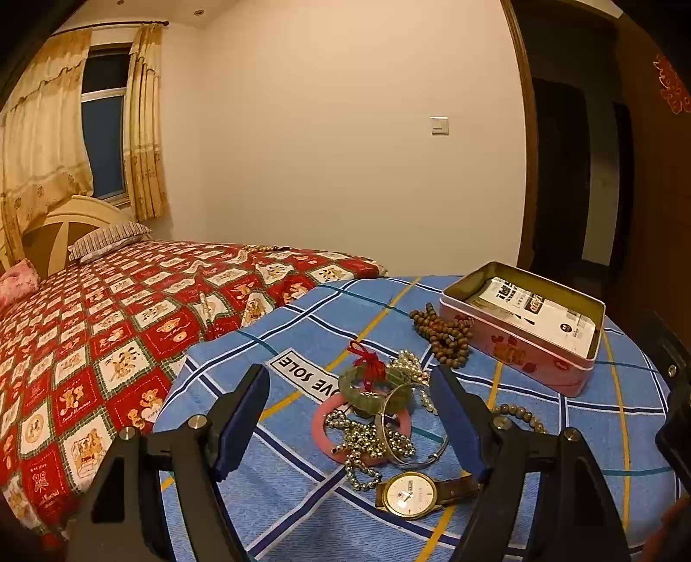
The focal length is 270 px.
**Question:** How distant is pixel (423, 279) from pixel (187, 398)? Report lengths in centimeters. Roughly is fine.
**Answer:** 36 cm or so.

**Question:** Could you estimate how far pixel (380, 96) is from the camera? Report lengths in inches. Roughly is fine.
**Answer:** 42 in from the camera.

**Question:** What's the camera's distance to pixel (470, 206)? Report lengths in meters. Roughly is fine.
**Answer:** Roughly 1.15 m.

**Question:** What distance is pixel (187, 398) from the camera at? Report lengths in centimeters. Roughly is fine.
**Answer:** 19 cm.

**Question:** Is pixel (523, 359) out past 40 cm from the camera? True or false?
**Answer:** False.

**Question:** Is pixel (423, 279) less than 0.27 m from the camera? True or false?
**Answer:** False.

